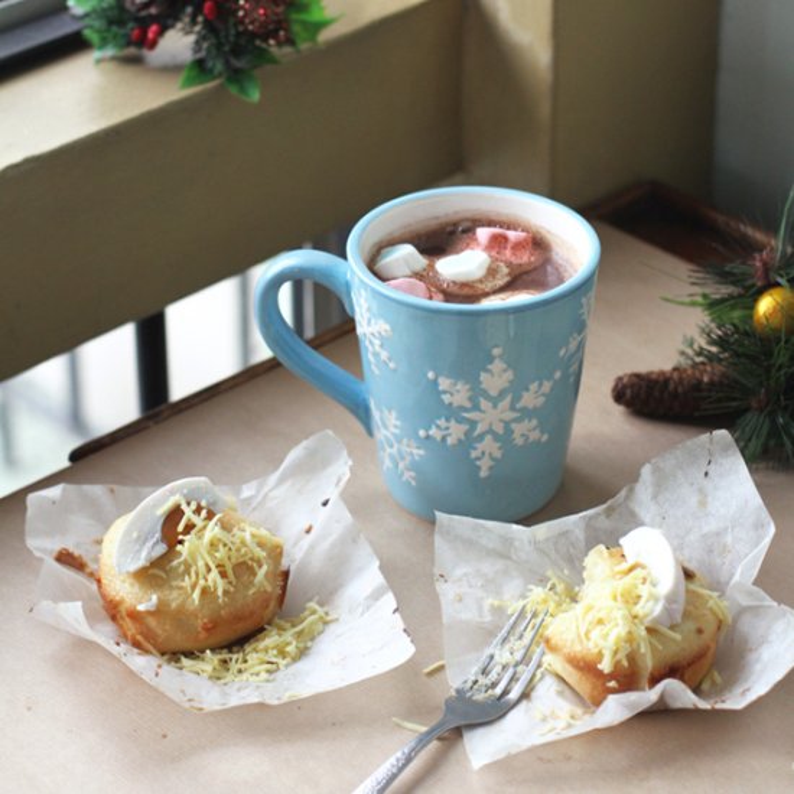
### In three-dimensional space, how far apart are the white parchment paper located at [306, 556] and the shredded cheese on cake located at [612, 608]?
approx 0.140 metres

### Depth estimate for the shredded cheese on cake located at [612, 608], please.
0.809 metres or so.

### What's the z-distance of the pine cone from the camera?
Roughly 0.957 metres from the viewpoint.

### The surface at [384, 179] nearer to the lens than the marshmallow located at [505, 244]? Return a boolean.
false

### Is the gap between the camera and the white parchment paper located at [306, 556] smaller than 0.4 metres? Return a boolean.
false

